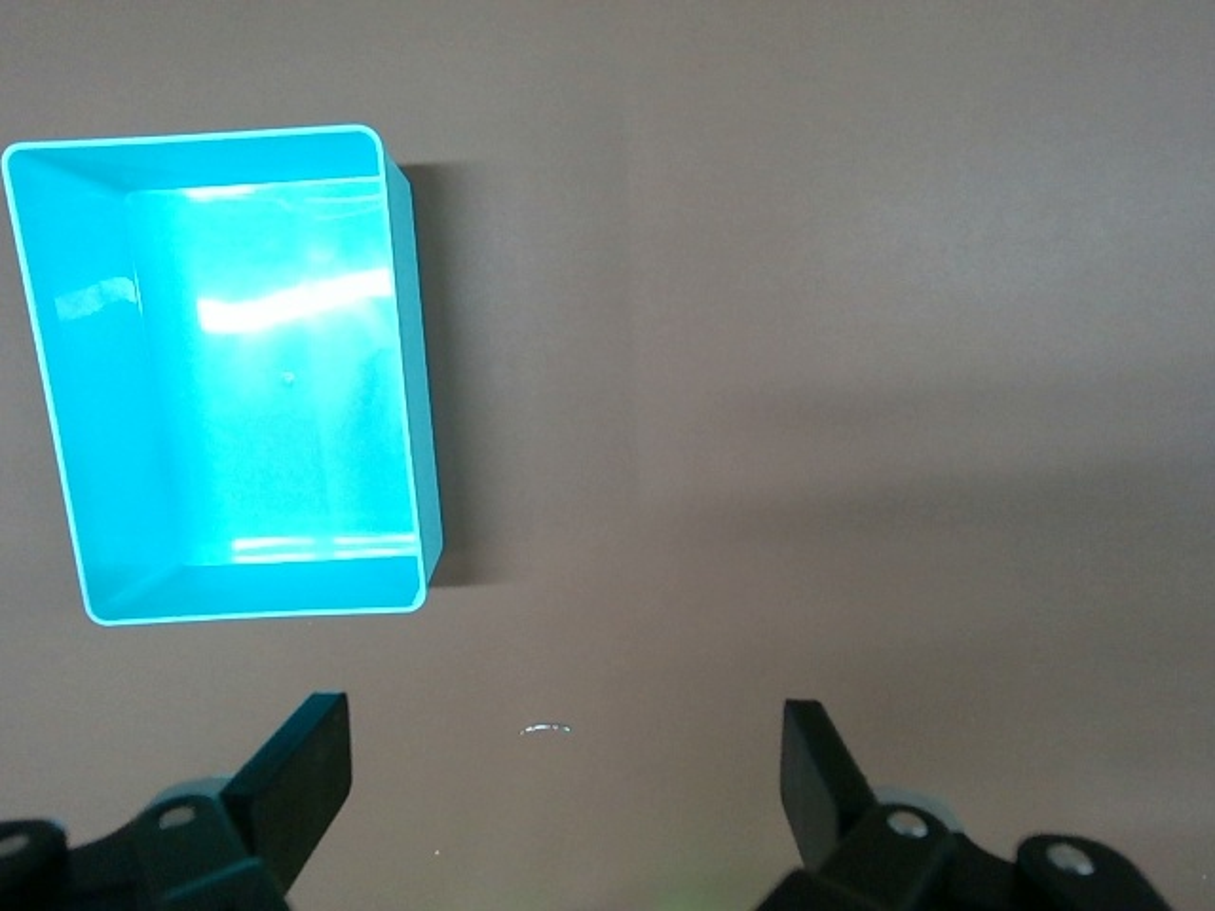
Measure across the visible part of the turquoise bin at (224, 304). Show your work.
Real span ≈ 32.3 cm
Opposite edges: (202, 136), (246, 618)
Span in the image = √((246 − 202)² + (618 − 136)²) = 484 px
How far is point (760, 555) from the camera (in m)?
0.613
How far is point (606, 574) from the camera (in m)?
0.615
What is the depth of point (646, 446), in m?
0.596
